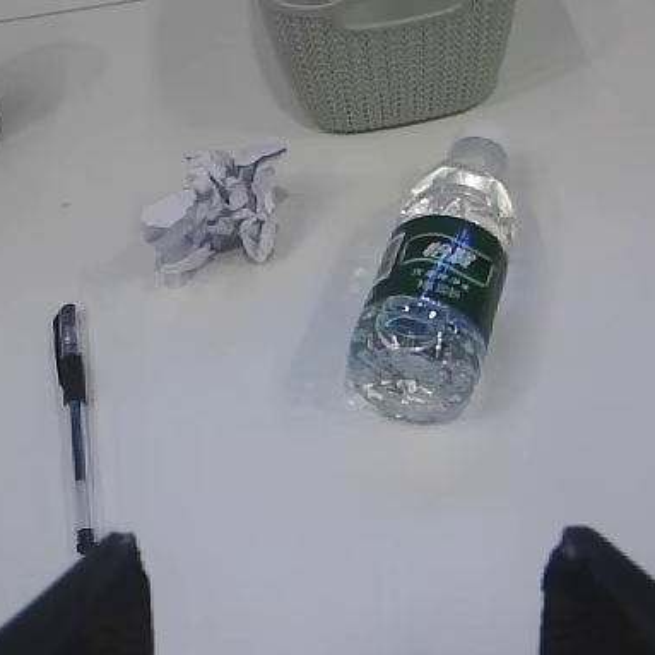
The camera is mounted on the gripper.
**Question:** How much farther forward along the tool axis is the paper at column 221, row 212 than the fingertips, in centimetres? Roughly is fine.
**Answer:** Roughly 35 cm ahead of the tips.

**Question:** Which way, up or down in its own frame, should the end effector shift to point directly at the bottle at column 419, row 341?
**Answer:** Move down.

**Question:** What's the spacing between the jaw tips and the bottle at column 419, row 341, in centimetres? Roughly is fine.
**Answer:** Around 24 cm, I'd say.

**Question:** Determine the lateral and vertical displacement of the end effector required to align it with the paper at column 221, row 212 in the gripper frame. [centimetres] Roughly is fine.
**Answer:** Move the gripper 6 cm to the left and 3 cm down.

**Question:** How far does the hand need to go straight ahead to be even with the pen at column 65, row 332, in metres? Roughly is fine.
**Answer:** Something like 0.32 m.

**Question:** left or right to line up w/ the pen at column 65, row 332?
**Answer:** My answer: left.

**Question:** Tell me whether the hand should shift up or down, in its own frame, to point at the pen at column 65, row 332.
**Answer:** To aim directly at the pen at column 65, row 332, the end effector must shift, in its own frame, down.

